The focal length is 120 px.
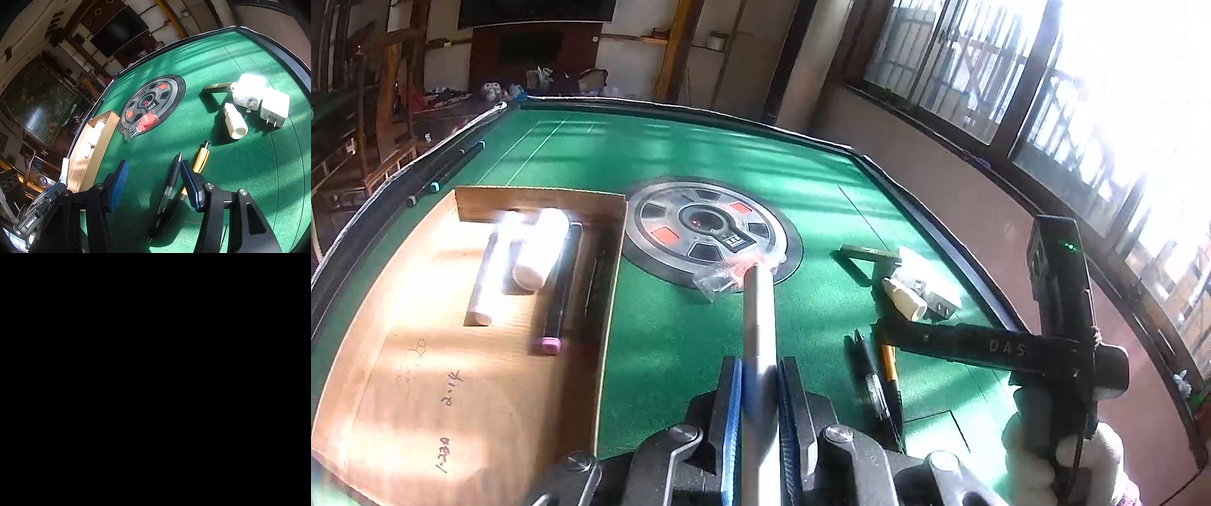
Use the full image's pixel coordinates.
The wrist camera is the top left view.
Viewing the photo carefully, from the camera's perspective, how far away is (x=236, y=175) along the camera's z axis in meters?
0.113

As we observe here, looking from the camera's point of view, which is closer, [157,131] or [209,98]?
[209,98]

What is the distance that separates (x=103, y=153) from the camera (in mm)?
302

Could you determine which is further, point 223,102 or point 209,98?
point 209,98

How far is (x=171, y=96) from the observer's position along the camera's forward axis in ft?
0.900

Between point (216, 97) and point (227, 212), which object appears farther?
point (216, 97)

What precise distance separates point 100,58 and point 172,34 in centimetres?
187.3

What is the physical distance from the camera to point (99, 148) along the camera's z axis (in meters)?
0.289

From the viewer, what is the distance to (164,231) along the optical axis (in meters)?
0.120

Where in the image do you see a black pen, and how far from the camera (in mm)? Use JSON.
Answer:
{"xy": [174, 173], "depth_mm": 160}

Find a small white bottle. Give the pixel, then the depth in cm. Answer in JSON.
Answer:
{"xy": [235, 122], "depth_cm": 12.4}

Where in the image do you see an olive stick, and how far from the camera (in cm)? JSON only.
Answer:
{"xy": [215, 86], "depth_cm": 17.6}

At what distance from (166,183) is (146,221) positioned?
70mm

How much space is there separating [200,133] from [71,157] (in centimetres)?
46.0

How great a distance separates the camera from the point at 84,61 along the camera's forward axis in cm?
242.9

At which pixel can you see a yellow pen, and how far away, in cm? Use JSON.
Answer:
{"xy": [201, 157], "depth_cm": 14.8}

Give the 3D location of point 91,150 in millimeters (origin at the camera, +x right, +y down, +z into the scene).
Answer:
(-209, 64, 357)

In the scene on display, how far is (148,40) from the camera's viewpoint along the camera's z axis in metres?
1.922

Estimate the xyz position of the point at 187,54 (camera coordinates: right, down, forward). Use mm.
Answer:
(128, -296, 379)

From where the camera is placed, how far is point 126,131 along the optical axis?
29.9cm

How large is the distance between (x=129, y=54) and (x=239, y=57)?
105.45 inches
